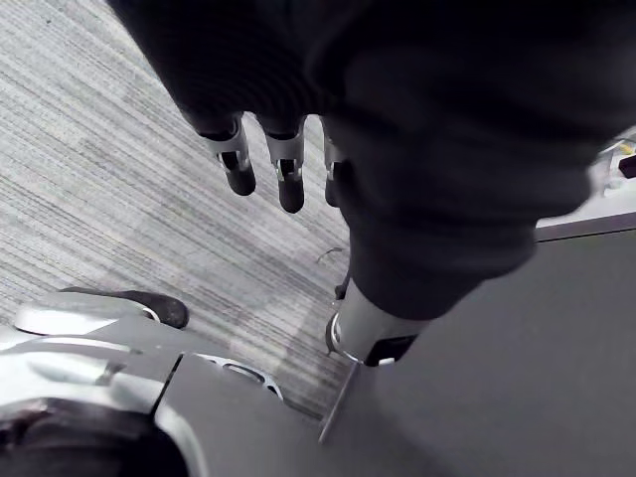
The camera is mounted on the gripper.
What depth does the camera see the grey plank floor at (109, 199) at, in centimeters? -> The estimated depth of the grey plank floor at (109, 199) from the camera is 48.0 cm.
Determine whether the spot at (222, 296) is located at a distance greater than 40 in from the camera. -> No
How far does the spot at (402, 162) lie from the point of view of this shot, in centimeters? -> From where the picture was taken, the spot at (402, 162) is about 6.3 cm away.
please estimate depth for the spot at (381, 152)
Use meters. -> Along the camera's viewing axis, the spot at (381, 152) is 0.065 m out.
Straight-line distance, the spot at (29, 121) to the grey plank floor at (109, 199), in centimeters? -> Taking depth into account, the spot at (29, 121) and the grey plank floor at (109, 199) are 15.1 cm apart.
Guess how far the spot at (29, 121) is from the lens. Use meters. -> In this image, the depth of the spot at (29, 121) is roughly 0.443 m.
